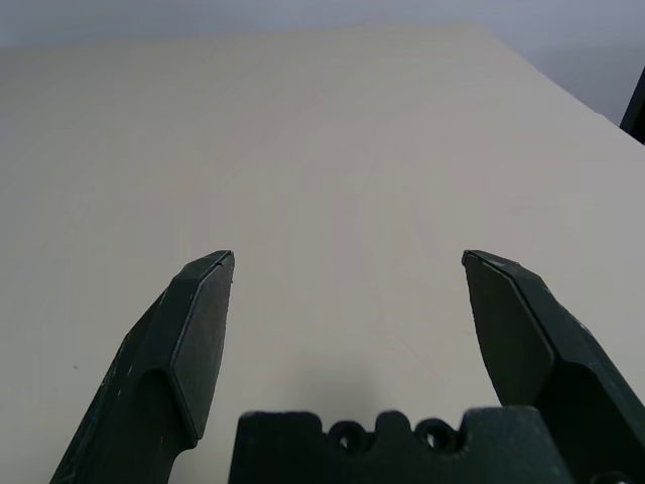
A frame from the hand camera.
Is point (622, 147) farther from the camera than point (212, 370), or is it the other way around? point (622, 147)
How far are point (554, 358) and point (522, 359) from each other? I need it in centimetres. 1.2 cm
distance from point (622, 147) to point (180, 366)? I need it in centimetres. 40.5 cm
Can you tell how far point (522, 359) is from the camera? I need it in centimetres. 8.9 cm
